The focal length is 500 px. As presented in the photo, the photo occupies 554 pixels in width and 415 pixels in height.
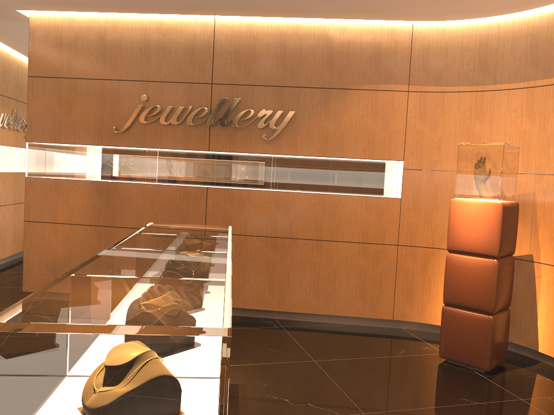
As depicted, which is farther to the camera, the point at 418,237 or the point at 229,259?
the point at 418,237

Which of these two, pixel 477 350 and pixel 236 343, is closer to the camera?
pixel 477 350

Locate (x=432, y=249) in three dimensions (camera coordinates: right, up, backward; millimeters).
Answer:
(1671, -455, -5405)

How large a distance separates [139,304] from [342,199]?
13.8 ft

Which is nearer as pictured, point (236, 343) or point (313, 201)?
point (236, 343)

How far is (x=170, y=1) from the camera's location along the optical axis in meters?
5.06

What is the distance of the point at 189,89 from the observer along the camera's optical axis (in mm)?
5605

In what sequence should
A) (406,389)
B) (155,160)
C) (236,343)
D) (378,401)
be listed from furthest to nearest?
1. (155,160)
2. (236,343)
3. (406,389)
4. (378,401)

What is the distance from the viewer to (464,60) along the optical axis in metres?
5.21

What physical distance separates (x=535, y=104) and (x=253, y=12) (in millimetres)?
2952

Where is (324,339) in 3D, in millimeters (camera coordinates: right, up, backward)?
(476, -1331, -5056)

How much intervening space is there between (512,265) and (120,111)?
4.37m

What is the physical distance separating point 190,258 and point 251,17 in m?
3.96

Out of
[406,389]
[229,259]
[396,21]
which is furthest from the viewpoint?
[396,21]

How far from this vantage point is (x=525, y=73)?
15.9 ft

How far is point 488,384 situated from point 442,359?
57 centimetres

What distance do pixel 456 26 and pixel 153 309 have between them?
4.93 m

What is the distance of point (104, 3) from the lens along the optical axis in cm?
523

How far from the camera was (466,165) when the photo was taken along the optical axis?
14.6ft

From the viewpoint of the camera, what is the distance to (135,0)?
5.10 meters

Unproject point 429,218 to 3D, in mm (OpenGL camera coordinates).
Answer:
(1646, -119, -5402)

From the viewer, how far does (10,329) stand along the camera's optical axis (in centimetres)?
123

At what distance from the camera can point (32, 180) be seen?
5842 millimetres
